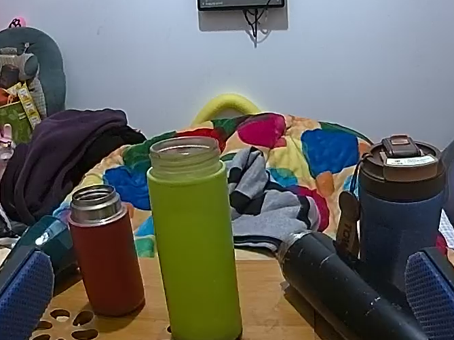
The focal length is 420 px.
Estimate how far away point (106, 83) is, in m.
2.140
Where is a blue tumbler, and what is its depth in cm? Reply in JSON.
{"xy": [403, 176], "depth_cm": 32.8}
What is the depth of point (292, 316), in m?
0.377
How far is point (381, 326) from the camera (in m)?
0.273
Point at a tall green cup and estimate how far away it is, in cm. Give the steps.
Pixel: (188, 185)
Edges: (157, 248), (232, 238)
Span in pixels = √((232 - 157)² + (248 - 238)²) = 76 px
Real span ≈ 6.0 cm
Distance from the camera = focal length × real span / span in pixels = 420 × 6.0 / 76 = 33.2 cm
